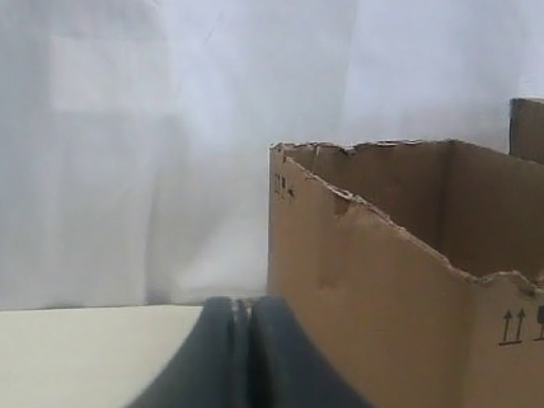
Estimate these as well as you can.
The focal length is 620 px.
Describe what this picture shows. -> Brown cardboard with roughly cut edges stands on a pale surface in front of a whitish, wrinkled backdrop, with dark gripper fingers at the bottom.
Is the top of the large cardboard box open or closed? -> Open
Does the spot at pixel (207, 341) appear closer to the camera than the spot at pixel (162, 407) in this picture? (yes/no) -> no
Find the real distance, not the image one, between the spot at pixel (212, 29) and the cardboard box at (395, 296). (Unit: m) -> About 0.372 meters apart.
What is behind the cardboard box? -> A whitish, wrinkled backdrop
